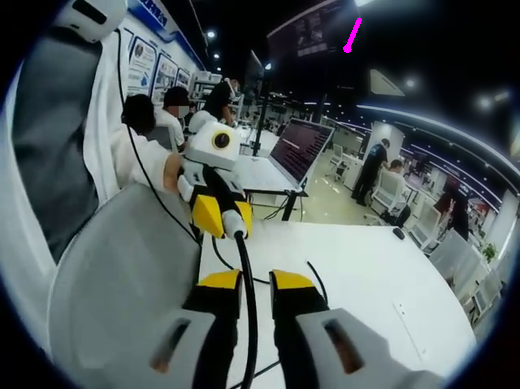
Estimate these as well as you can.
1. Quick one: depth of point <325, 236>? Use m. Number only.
0.64
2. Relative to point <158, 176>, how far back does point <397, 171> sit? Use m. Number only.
1.73
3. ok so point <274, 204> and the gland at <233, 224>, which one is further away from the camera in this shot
point <274, 204>
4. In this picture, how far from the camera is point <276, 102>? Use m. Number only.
4.47
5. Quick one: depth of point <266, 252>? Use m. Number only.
0.50
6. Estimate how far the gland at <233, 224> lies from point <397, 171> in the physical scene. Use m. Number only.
2.86
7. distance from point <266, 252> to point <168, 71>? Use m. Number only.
3.19
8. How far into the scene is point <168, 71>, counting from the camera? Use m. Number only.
2.01
